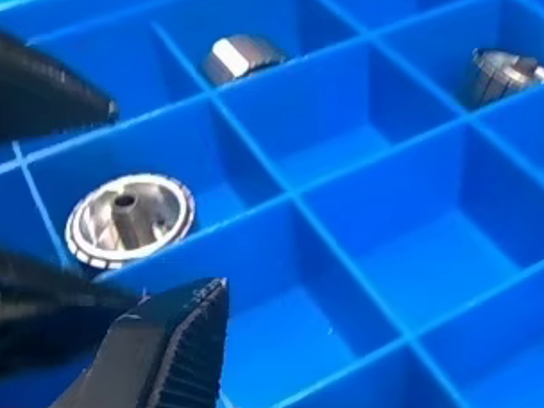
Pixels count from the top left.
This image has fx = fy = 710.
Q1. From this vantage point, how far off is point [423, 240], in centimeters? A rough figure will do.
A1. About 21 cm.

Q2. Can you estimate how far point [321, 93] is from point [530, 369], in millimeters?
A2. About 104 mm.

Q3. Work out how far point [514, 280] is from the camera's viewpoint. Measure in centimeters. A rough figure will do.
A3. About 15 cm.

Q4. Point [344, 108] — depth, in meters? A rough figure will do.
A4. About 0.23 m.

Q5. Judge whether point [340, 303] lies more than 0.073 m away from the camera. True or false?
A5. True.

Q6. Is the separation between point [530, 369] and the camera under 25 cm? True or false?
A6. True.

